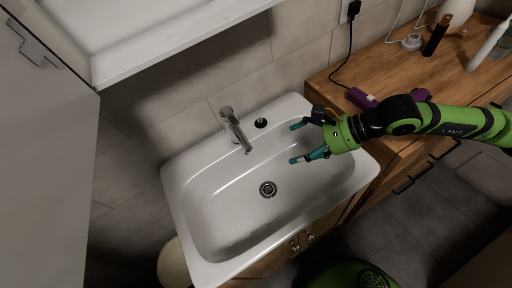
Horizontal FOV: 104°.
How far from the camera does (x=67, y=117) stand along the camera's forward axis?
0.824 feet

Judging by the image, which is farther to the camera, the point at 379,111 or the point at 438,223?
the point at 438,223

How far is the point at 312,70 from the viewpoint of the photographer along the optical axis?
794 mm

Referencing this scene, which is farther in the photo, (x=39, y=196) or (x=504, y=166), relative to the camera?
(x=504, y=166)

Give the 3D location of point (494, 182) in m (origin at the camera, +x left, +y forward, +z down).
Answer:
(-1.335, 1.133, 0.215)

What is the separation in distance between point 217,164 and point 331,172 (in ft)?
1.321

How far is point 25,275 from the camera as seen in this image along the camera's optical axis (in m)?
0.146

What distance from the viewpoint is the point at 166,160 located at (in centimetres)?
73.1

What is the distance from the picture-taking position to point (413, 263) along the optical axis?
3.601 feet

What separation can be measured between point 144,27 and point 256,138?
1.435 ft

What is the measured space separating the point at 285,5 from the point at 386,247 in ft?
4.345

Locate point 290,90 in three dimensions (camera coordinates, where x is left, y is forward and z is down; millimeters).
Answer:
(-138, 810, -214)

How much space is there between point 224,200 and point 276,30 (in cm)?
59.2

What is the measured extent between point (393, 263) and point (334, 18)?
1.263 metres

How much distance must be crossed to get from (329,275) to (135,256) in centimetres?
101.3

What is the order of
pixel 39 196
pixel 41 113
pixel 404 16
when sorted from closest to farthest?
pixel 39 196 → pixel 41 113 → pixel 404 16

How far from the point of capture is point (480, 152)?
1.115 m

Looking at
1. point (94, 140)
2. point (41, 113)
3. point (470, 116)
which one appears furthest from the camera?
point (470, 116)

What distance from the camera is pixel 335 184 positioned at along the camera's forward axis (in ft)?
2.258

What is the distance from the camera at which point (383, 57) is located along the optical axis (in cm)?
79.5

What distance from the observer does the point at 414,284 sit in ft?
3.447

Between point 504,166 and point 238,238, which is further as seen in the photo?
point 504,166

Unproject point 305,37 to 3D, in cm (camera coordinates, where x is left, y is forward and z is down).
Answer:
(-16.3, 66.7, -35.1)
